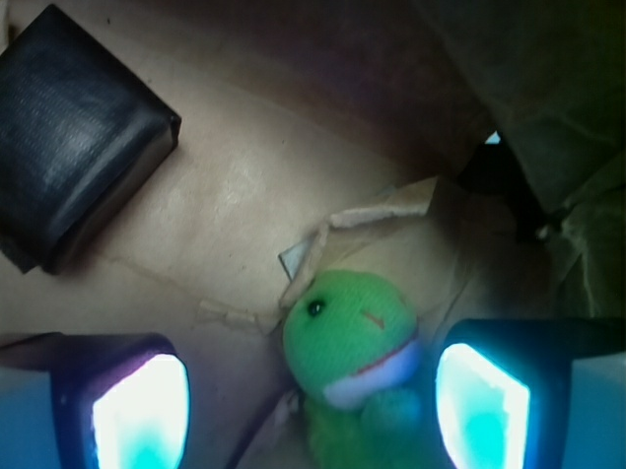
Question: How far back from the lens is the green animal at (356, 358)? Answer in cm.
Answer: That's 6.6 centimeters.

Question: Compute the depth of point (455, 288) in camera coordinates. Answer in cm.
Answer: Estimated at 10.6 centimeters.

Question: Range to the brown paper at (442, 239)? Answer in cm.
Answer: 10.8 centimeters from the camera.

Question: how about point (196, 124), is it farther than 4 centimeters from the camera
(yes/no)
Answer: yes

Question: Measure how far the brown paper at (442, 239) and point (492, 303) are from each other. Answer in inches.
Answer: It's about 1.0 inches.

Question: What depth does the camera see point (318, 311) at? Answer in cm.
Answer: The camera is 7.3 centimeters from point (318, 311).

